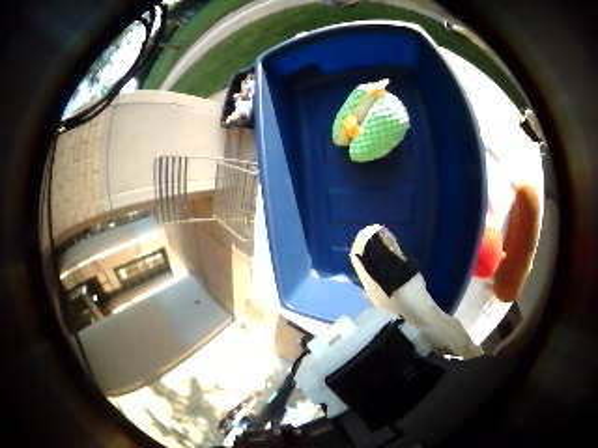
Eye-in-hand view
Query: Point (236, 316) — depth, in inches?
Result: 98.0 inches
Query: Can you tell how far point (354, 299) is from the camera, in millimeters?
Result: 193 millimeters
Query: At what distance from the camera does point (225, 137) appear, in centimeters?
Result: 111.0 centimeters
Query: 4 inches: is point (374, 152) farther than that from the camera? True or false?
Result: true
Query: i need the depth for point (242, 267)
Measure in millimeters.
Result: 1794 millimeters
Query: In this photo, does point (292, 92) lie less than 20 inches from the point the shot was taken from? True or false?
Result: true
